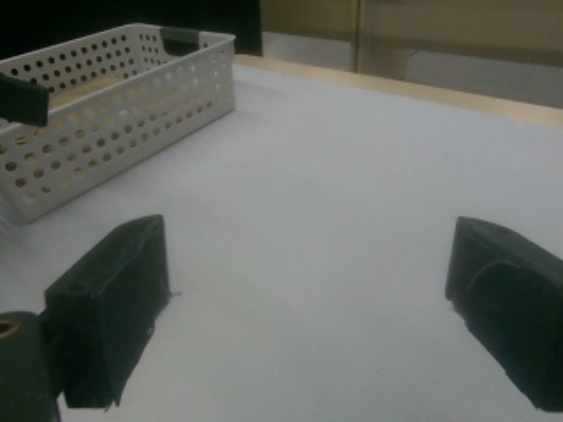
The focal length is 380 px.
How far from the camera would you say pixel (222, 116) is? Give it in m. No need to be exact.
It's 0.46 metres away.

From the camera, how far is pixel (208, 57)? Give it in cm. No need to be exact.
Around 41 centimetres.

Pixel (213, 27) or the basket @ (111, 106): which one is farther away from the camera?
Pixel (213, 27) is more distant.

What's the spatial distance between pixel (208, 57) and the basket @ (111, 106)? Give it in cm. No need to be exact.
Estimated: 12 centimetres.

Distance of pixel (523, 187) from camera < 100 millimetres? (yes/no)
no

